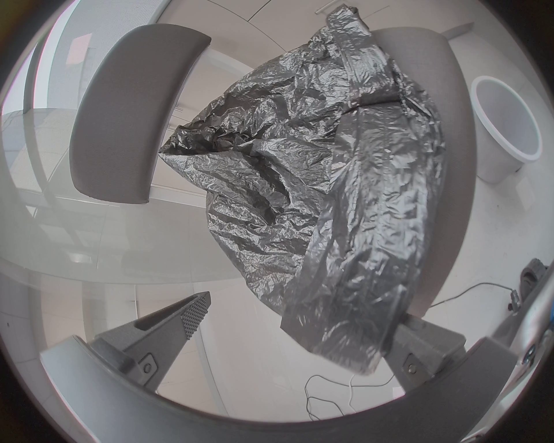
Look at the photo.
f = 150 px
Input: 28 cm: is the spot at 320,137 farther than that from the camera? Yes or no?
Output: No.
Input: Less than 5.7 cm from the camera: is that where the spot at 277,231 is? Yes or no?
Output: No.
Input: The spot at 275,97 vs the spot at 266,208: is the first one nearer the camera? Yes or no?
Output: No.
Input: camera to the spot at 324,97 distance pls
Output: 11.6 cm or so.
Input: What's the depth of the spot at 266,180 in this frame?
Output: Around 14.6 cm.
